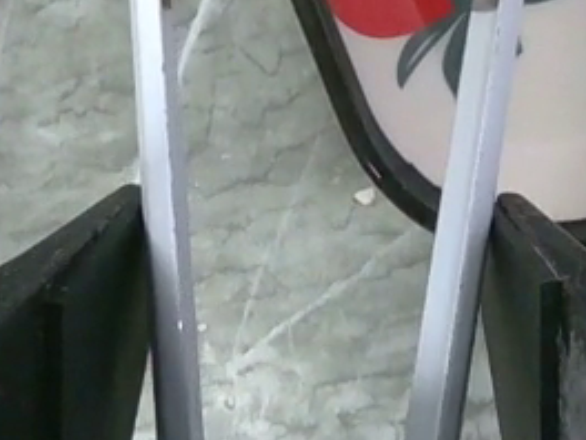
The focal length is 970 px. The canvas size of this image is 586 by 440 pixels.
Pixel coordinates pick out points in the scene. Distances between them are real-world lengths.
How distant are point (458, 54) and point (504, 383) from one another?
98mm

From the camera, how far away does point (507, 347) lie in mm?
122

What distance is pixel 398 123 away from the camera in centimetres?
20.0

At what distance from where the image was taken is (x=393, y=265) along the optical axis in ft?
0.714

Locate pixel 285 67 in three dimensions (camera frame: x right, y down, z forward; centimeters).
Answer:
(-0.2, -3.4, 21.4)

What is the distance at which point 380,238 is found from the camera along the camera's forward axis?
8.55 inches

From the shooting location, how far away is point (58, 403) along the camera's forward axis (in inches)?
4.15

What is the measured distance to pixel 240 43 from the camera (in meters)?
0.215

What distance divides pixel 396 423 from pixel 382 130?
0.069 meters

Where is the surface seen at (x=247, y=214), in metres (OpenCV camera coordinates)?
(-0.010, -0.002, 0.221)

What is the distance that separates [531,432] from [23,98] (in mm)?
155

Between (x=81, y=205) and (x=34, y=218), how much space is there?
0.012m

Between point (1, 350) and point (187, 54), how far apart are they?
136 mm

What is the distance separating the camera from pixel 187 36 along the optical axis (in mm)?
216

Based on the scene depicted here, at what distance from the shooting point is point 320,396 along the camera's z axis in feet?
0.739

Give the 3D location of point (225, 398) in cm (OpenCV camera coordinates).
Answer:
(-1.5, 4.0, 22.9)

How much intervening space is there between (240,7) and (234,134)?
0.093ft

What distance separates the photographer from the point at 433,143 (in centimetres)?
20.3
